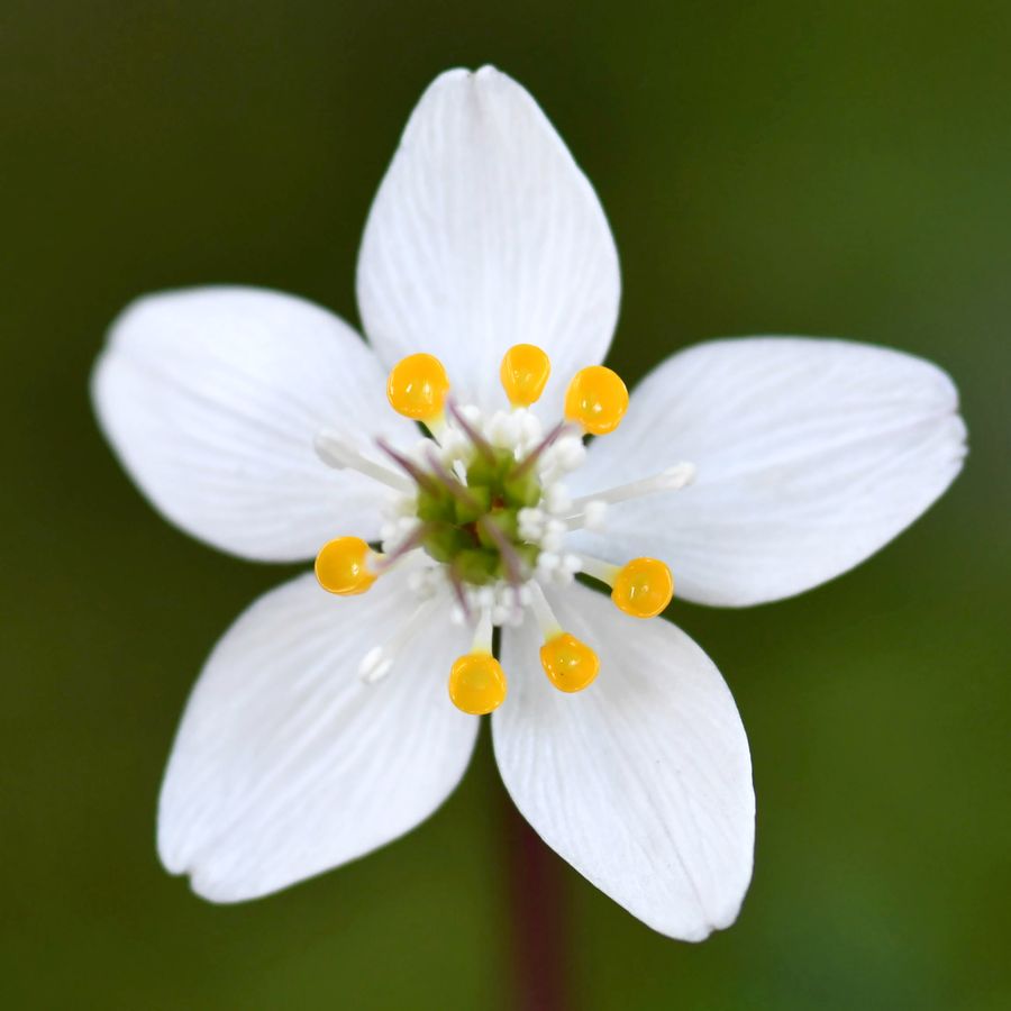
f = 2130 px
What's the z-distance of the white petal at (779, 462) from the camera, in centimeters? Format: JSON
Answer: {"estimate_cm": 3.4}
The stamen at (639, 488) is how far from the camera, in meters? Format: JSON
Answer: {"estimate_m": 0.034}
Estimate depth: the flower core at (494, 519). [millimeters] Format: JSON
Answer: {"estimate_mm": 34}
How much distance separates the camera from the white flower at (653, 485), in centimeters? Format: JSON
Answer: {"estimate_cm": 3.4}
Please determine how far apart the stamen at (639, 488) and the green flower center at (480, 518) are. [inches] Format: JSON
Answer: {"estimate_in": 0.1}
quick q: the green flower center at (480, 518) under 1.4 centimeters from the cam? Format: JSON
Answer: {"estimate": false}
